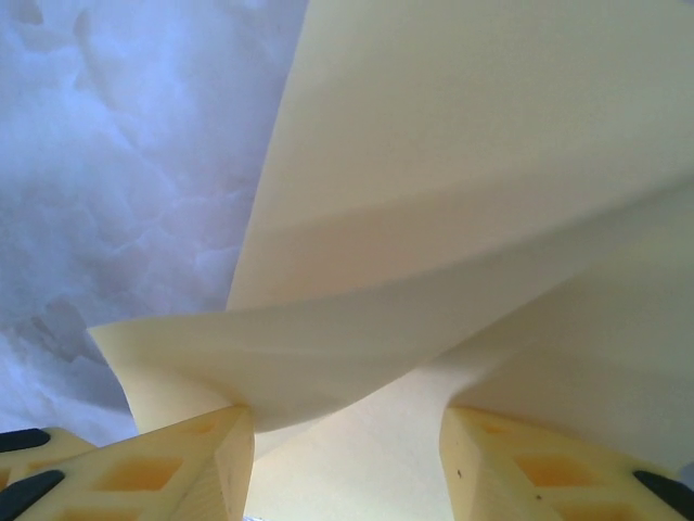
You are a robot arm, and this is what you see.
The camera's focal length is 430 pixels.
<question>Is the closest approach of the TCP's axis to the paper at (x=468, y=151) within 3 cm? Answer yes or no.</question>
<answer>No</answer>
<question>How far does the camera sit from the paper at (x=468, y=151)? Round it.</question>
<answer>About 7 cm</answer>
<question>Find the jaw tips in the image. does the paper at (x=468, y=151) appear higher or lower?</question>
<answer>Higher</answer>
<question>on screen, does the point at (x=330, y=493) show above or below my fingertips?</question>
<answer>Below</answer>
